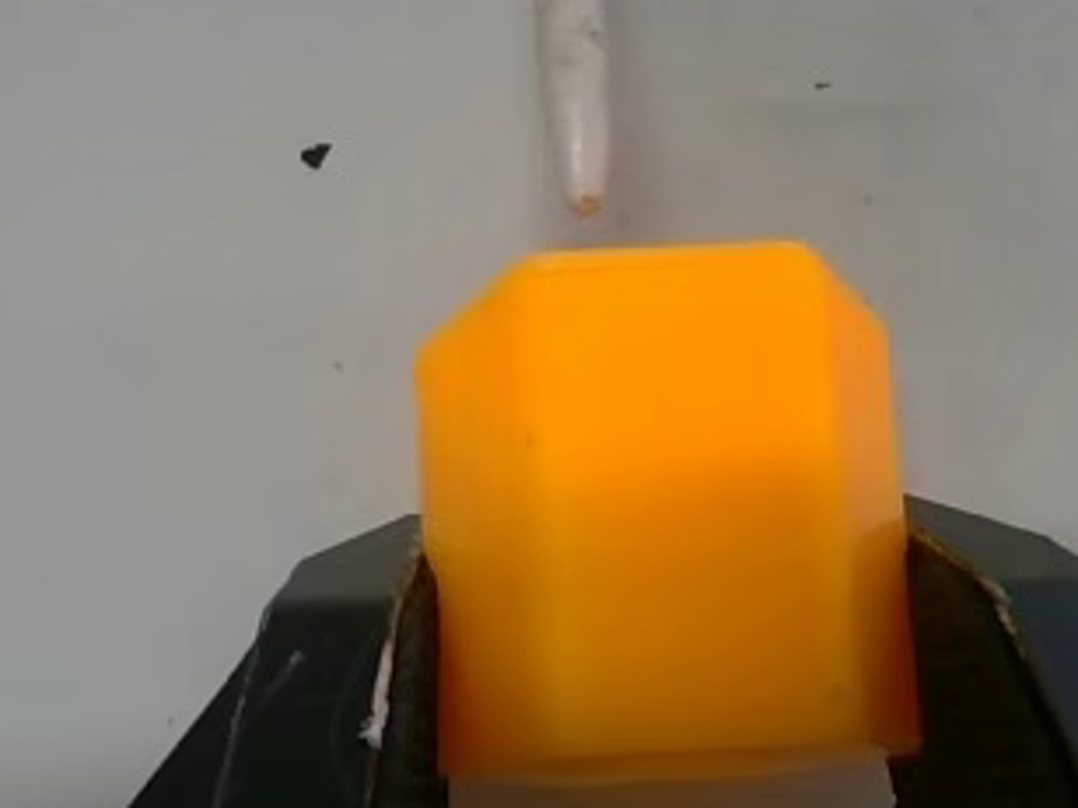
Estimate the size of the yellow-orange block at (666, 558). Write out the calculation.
Real size ≈ 3.2 cm
Edges: (647, 244), (680, 775)
Size in pixels = √((680 − 647)² + (775 − 244)²) = 532 px
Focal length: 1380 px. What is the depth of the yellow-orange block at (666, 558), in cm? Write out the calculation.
Distance from the camera = focal length × real size / size in pixels = 1380 × 3.2 / 532 = 8.3 cm
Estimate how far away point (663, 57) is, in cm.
11.4
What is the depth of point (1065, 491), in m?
0.103
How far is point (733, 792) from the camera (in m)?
0.093
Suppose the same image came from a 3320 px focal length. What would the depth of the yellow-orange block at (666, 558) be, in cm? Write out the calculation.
Distance from the camera = focal length × real size / size in pixels = 3320 × 3.2 / 532 = 20.0 cm
